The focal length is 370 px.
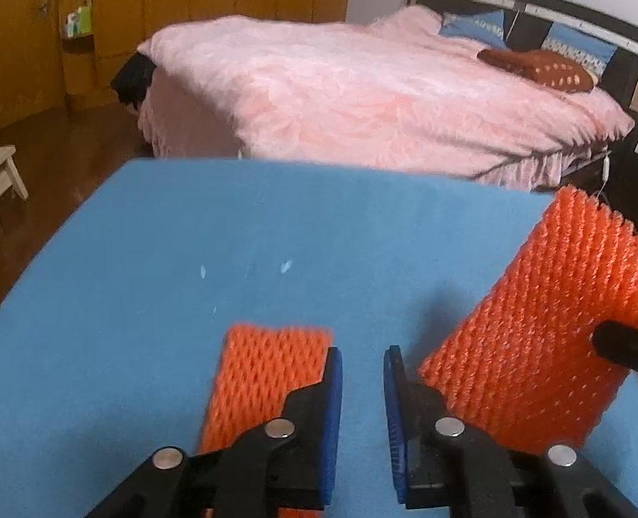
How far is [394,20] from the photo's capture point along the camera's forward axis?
6.694 feet

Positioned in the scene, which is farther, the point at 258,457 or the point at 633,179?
the point at 633,179

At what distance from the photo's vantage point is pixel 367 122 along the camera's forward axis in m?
0.59

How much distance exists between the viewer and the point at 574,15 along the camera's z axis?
4.522 ft

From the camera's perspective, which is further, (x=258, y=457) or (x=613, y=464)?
(x=613, y=464)

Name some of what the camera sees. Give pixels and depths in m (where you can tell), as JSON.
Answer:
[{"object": "blue-covered table", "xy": [242, 238], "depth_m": 0.325}, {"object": "pink bed", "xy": [380, 94], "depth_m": 0.624}, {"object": "smaller net", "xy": [266, 381]}]

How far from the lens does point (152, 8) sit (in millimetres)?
2071

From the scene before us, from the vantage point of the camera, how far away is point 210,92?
0.66 m

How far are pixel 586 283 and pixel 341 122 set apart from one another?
0.49 m

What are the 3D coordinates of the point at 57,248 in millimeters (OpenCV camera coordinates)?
(-268, -11, 304)

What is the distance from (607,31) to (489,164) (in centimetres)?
168.7

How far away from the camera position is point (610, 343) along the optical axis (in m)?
0.12

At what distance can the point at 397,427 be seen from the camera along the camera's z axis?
3.21 inches

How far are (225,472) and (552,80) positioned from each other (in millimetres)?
1686

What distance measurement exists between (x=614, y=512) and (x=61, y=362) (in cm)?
29.9

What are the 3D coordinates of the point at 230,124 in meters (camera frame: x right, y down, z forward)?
(-0.160, -0.235, 0.601)

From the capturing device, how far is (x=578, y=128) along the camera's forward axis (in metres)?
0.93

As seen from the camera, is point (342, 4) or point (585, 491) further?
point (342, 4)
